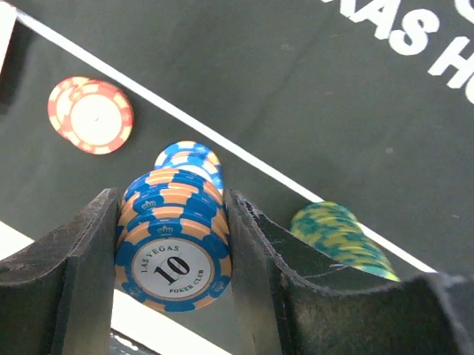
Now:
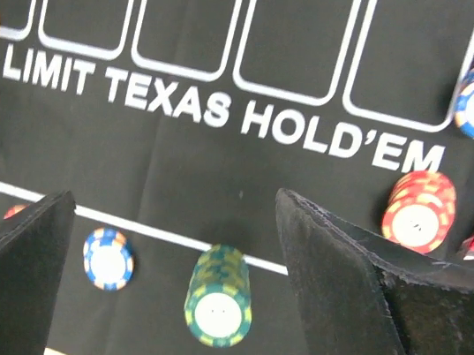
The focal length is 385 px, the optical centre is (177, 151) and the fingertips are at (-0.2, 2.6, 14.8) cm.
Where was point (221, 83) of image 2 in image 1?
out of view
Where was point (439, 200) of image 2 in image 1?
out of view
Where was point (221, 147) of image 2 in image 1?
[394, 84]
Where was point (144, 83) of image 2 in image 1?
out of view
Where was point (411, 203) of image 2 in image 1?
out of view
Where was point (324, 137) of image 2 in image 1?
out of view
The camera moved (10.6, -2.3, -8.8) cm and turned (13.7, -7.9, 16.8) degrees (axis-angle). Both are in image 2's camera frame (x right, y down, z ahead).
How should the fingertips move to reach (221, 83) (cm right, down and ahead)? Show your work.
In image 1: out of view, so can't triangulate
Depth by eye: about 28.2 cm
Right of the camera = (x - centre x) * depth / focal length = (221 - 177) * 28.2 / 385 = 3.2 cm
Down from the camera = (y - centre y) * depth / focal length = (83 - 151) * 28.2 / 385 = -5.0 cm
From the fingertips = (right, down, depth) - fingertips = (3.2, -5.0, 28.2) - (-0.2, 2.6, 14.8) = (3.4, -7.6, 13.4) cm
Between the fingers? no
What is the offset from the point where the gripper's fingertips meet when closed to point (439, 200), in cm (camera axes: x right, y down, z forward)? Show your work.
In image 1: out of view, so can't triangulate
Depth by eye: about 25.1 cm
Right of the camera: about 17.3 cm
Down from the camera: about 3.2 cm
From the fingertips = (right, down, depth) - fingertips = (17.3, 3.2, 25.1) - (-0.2, 2.6, 14.8) = (17.5, 0.6, 10.3) cm
Between the fingers? no
